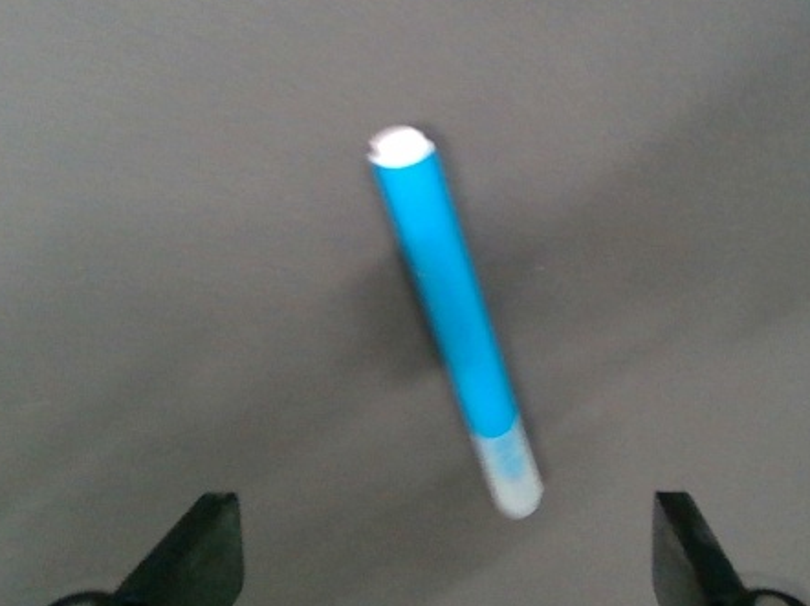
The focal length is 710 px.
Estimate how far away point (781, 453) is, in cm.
26.5
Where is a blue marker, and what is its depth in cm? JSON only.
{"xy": [407, 165], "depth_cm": 18.1}
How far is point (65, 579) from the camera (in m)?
0.231
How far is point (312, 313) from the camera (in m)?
0.207
